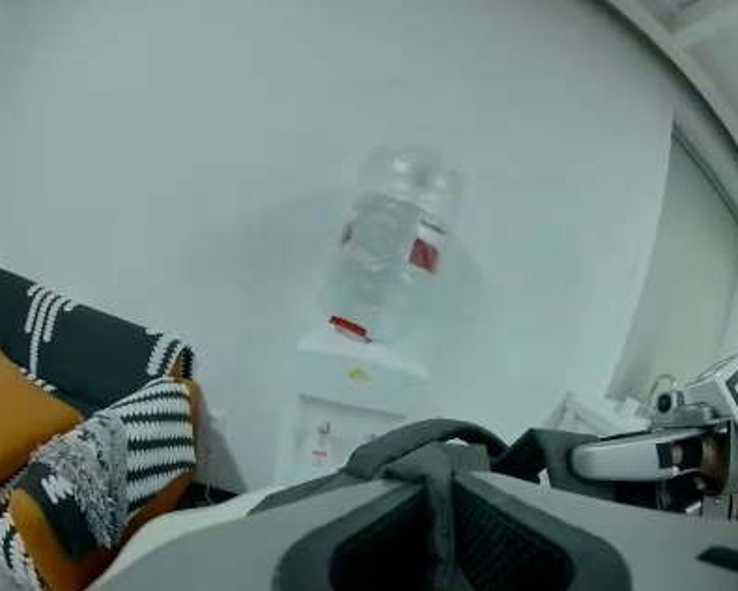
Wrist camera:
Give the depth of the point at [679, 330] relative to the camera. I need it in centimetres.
~113.4 cm

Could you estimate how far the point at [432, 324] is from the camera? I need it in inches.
~35.9 in

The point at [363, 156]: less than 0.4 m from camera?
nope

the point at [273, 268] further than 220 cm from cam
nope

